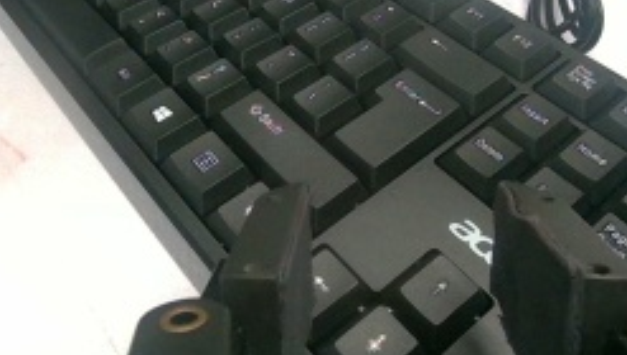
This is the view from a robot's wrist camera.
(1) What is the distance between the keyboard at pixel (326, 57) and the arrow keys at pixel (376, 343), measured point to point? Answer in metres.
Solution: 0.093 metres
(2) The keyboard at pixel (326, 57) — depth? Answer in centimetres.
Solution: 17.3 centimetres
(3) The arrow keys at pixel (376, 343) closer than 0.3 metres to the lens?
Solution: yes
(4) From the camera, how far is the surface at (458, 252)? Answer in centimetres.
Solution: 13.0 centimetres
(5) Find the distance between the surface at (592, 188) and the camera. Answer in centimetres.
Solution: 13.3 centimetres
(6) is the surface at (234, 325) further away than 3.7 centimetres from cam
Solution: yes
